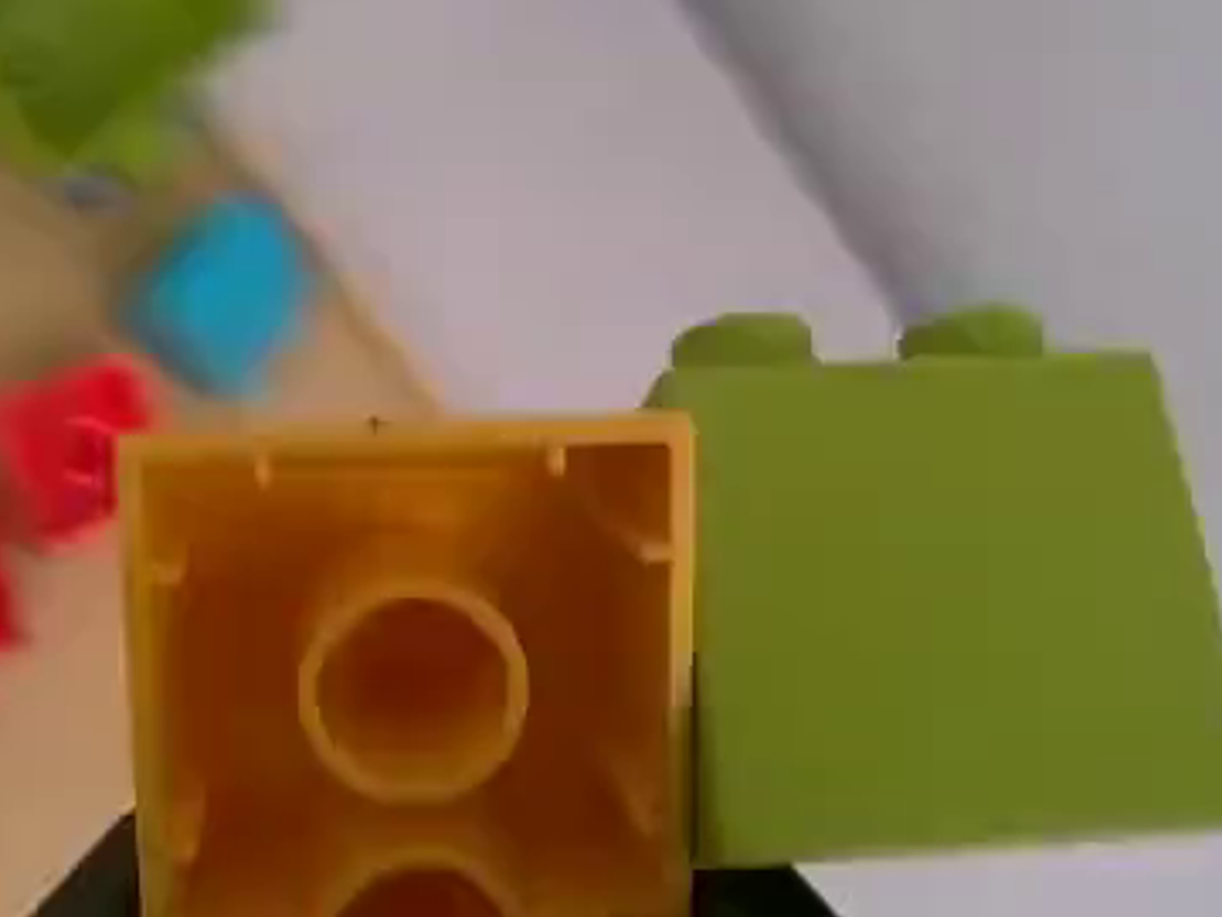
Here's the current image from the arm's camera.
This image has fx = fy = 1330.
To grasp the lime-green block seen at x=958, y=616, what opening width is needed?
roughly 3.2 centimetres
